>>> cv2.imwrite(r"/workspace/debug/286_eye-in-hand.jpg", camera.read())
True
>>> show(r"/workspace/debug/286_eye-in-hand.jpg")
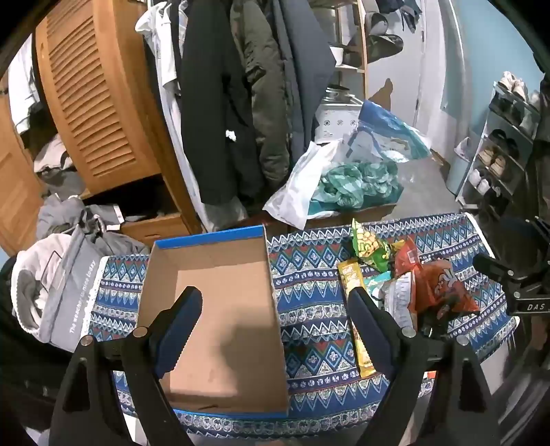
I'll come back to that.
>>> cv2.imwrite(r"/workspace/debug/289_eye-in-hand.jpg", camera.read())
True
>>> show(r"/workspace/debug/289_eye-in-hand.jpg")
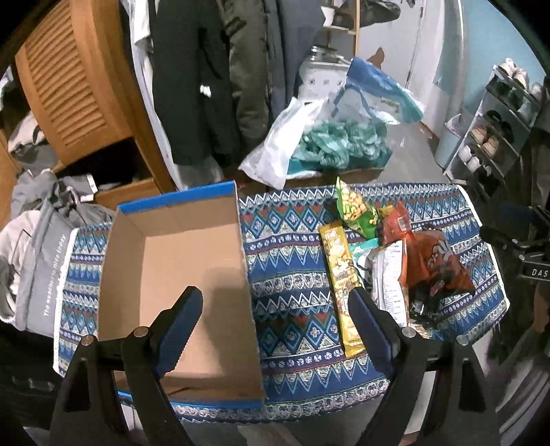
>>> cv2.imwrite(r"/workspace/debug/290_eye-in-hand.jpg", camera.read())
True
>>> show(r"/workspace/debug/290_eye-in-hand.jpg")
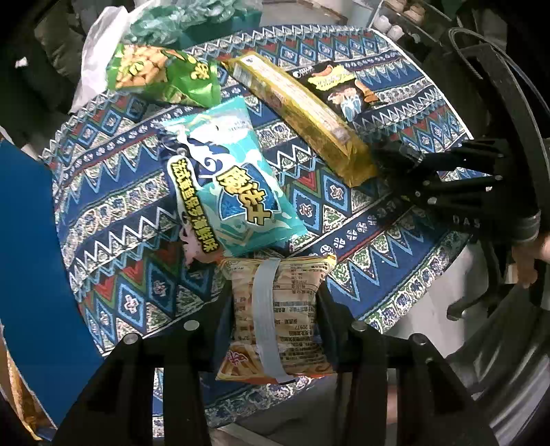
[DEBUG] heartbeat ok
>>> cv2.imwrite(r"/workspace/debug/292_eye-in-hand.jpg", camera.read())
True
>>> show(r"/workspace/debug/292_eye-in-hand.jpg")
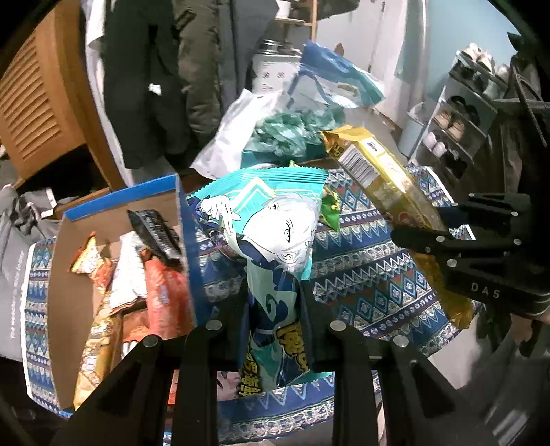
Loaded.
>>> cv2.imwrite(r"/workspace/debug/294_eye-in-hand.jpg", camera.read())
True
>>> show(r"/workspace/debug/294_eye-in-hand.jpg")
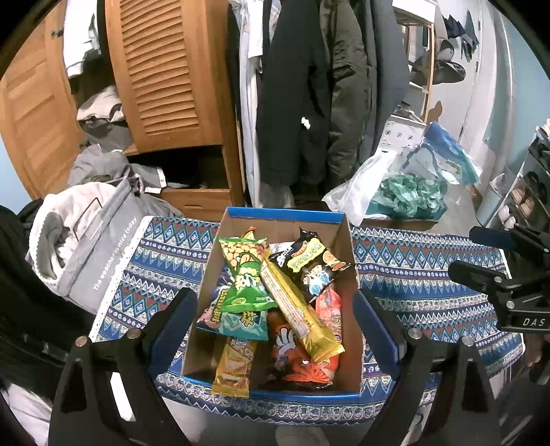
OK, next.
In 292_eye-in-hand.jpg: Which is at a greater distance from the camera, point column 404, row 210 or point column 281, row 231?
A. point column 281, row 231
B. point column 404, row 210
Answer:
B
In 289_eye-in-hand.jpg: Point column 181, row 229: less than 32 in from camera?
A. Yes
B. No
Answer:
A
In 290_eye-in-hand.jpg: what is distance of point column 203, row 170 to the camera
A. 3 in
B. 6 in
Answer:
B
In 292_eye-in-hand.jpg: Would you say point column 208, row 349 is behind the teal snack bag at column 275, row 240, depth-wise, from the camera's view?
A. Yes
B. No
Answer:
B
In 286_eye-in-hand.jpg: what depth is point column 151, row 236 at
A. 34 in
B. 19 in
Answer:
A
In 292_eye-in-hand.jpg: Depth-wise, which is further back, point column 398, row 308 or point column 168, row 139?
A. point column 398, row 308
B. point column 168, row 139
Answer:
B
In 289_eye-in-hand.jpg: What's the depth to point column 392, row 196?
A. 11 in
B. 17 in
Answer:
B
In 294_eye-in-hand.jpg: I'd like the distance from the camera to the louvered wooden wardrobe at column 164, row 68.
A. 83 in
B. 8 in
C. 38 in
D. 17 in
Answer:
D
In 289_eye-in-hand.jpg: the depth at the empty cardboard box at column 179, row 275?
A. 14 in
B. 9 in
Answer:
A
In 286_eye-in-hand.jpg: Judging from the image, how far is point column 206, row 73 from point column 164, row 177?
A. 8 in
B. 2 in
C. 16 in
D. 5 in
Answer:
C
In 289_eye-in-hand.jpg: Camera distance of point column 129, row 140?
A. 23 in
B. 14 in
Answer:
A
